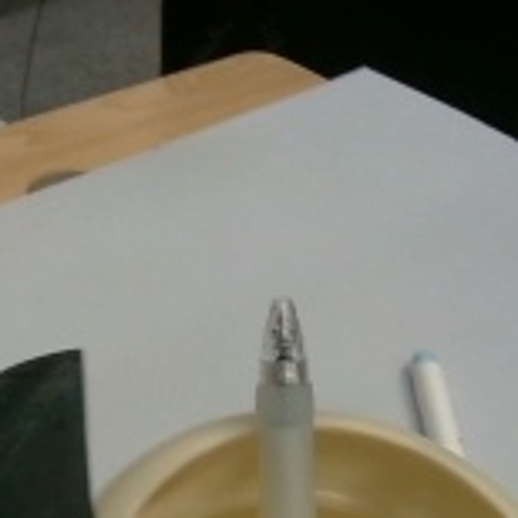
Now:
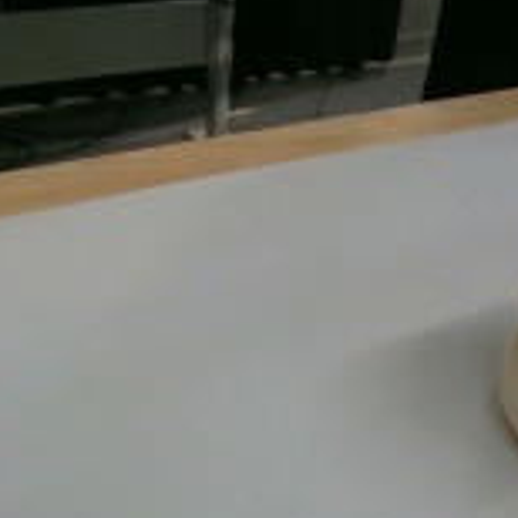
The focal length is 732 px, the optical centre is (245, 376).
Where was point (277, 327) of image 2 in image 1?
out of view
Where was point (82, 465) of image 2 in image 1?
out of view
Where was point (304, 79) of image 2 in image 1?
out of view
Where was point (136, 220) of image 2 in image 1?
out of view
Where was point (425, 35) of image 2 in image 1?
out of view
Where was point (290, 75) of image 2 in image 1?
out of view
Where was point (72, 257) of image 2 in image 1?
out of view
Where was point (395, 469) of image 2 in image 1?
out of view
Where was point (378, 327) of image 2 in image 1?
out of view
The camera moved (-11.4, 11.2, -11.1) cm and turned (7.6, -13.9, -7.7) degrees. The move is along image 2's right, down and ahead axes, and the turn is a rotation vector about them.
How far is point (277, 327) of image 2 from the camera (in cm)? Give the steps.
Match in image 1: out of view, so can't triangulate
Estimated depth ≈ 31.9 cm
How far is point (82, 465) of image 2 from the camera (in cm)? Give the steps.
Match in image 1: out of view, so can't triangulate
Estimated depth ≈ 25.1 cm
